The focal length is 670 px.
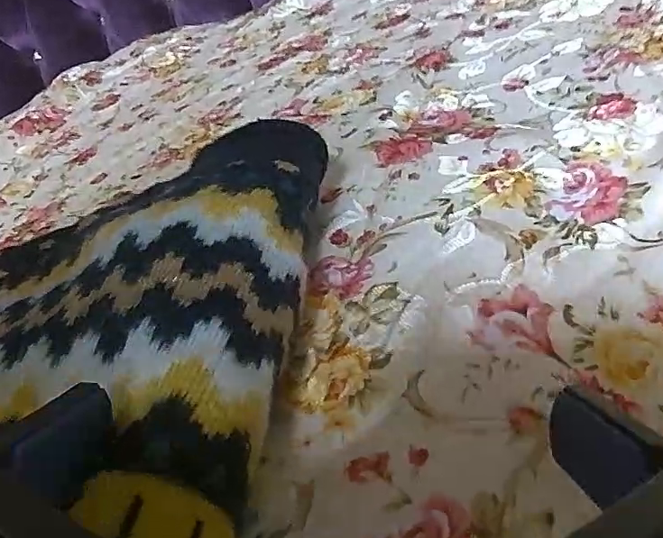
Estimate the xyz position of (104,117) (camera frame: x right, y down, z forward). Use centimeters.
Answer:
(-17.4, -11.4, 48.6)

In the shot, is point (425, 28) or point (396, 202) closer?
point (396, 202)

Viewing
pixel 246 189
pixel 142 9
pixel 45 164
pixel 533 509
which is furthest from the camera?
pixel 142 9

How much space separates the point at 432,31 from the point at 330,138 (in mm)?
125

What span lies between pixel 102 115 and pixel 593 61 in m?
0.364

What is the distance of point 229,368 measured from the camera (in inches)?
5.81

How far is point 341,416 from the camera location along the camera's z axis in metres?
0.162

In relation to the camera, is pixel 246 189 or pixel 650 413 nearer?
pixel 650 413

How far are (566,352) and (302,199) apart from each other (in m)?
0.091

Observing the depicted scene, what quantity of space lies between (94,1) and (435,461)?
0.689 meters

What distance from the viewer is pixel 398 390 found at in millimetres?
162

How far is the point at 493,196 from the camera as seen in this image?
21.1 cm

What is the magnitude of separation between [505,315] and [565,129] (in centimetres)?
9.7

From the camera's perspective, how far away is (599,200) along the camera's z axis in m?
0.201

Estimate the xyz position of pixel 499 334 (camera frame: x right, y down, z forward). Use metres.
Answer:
(0.042, 0.017, 0.167)

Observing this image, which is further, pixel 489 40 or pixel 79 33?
pixel 79 33

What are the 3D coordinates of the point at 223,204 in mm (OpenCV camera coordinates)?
(-30, -18, 188)

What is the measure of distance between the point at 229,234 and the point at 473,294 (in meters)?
0.067

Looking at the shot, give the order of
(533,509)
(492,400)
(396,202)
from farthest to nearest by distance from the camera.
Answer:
(396,202) > (492,400) > (533,509)

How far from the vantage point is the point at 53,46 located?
0.696 m

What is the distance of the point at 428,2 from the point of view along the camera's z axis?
1.367 ft

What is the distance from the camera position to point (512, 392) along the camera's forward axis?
15.3cm

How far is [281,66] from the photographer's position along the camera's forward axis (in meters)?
0.416
